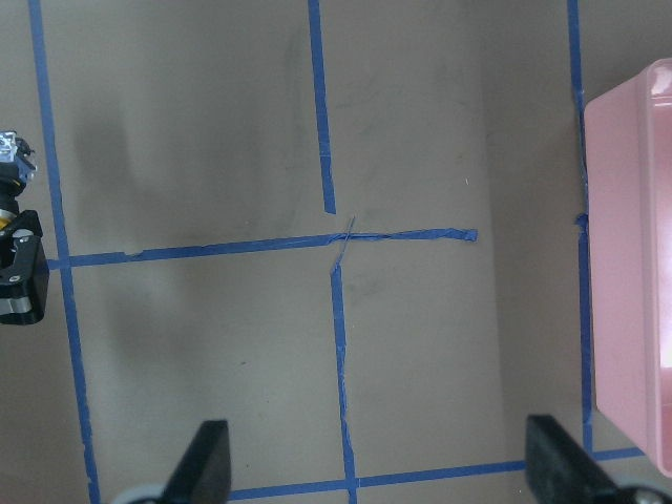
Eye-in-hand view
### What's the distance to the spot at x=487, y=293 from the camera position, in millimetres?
The camera is 461mm from the spot at x=487, y=293.

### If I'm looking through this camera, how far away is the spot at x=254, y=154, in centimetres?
The depth is 43.9cm.

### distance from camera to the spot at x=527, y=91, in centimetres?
It's roughly 44.6cm from the lens.

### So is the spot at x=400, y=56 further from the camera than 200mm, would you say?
yes

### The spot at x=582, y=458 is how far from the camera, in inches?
Close to 4.7in.

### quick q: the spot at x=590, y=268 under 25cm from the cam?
no

